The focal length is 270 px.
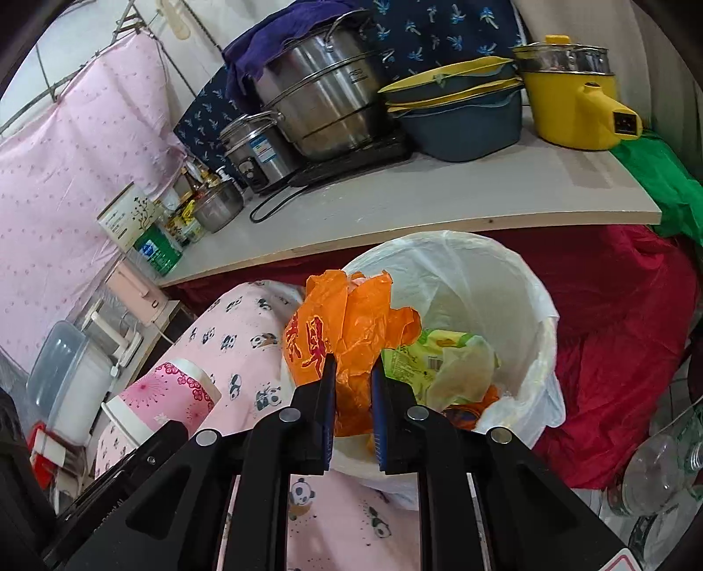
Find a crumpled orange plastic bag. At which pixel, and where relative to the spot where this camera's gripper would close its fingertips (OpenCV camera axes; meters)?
(347, 325), offset (-0.003, -0.024, -0.016)

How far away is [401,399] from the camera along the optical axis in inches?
3.30

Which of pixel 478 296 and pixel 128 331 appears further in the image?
pixel 128 331

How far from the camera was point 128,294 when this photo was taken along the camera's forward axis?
69.8 cm

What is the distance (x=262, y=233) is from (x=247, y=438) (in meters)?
0.514

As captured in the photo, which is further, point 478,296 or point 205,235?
point 205,235

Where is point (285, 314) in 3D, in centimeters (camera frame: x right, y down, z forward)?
(-10.8, 3.0, 42.7)

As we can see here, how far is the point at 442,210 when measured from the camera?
290 millimetres

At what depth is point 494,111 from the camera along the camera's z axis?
0.895 feet

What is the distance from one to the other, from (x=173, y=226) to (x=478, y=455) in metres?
1.238

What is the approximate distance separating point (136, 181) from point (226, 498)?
4.447ft

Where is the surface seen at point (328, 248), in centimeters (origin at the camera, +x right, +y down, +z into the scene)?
(-3.4, -6.5, 37.3)

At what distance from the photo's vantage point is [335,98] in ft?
1.344

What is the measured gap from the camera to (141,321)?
0.767m

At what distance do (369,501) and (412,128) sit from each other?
47.2cm

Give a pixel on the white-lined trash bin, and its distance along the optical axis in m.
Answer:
(543,308), 0.167 m

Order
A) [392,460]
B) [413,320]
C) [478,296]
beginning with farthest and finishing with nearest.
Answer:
[478,296] > [413,320] > [392,460]

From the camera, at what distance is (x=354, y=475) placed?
0.513 ft

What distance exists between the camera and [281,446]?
0.211 ft
